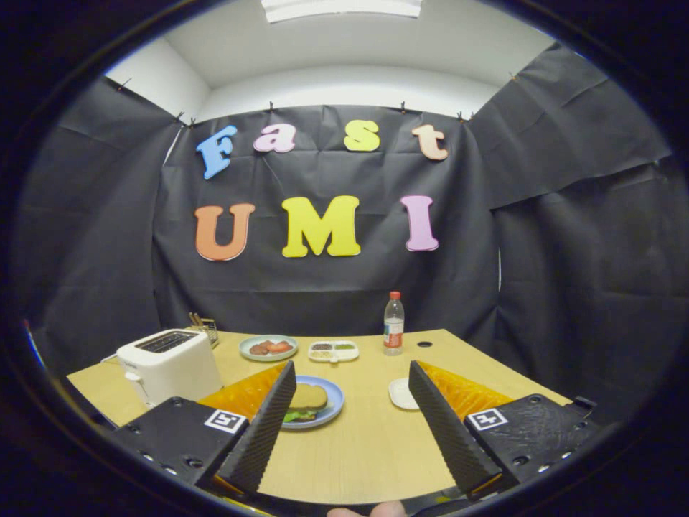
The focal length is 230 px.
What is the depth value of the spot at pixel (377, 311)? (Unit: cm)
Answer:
101.2
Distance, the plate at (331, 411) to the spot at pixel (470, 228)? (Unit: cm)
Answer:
106.4
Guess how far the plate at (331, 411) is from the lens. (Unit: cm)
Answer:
34.3
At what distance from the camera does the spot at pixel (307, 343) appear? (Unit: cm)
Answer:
79.4
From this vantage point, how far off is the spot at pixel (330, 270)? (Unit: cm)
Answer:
102.2
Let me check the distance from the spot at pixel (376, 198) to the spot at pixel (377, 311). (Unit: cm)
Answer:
60.5
